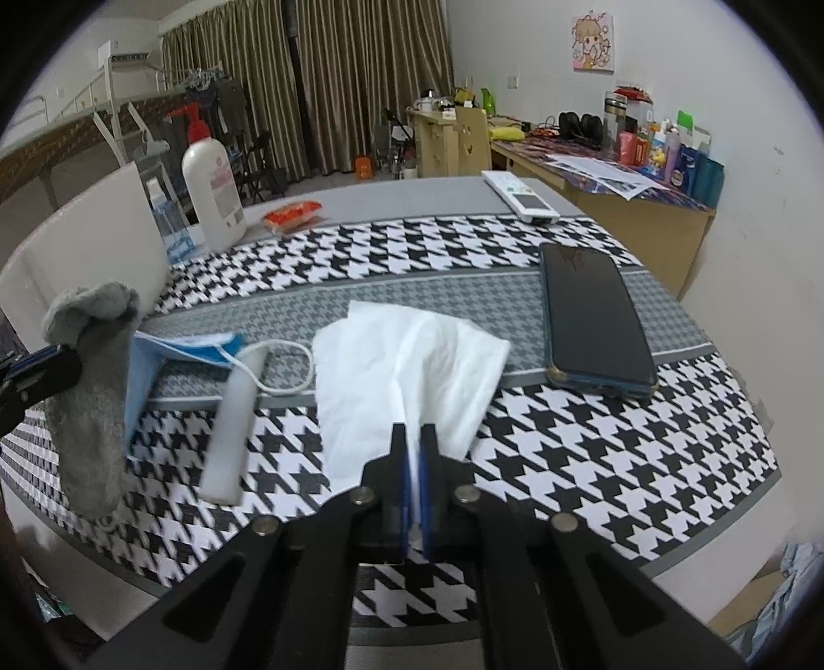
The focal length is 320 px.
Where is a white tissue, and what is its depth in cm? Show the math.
Pixel: (407, 361)
Opposite edges: (315, 379), (476, 432)
Size in the image = sqrt((476 - 315)**2 + (432 - 379)**2) = 169 px
Actual size ~ 7.9 cm
Depth = focal length * actual size / size in the image = 320 * 7.9 / 169 = 15.0 cm
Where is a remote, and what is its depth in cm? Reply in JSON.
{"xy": [520, 196], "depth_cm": 33.9}
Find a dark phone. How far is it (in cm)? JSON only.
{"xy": [593, 320], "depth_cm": 18.8}
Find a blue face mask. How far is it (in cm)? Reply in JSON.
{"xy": [175, 356], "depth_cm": 18.5}
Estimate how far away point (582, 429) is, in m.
0.150
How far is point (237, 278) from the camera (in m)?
0.283
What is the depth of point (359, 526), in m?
0.070
